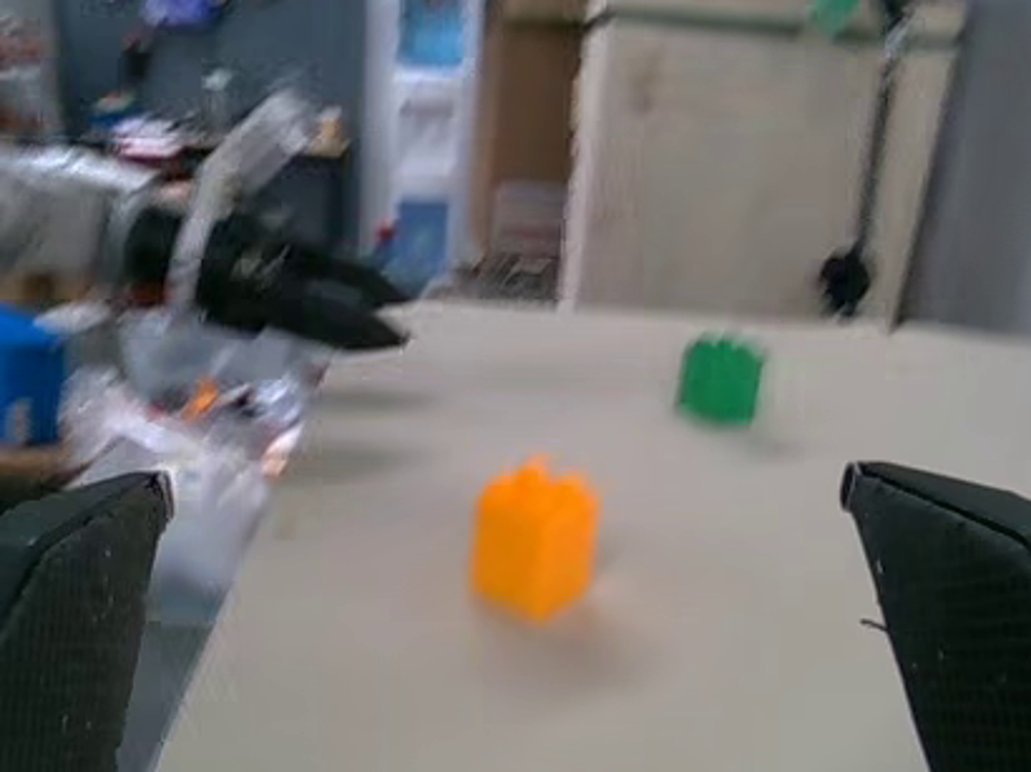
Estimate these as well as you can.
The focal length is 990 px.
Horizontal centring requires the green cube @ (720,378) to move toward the left.
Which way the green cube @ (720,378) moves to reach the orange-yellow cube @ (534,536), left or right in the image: left.
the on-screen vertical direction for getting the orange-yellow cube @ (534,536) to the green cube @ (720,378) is up
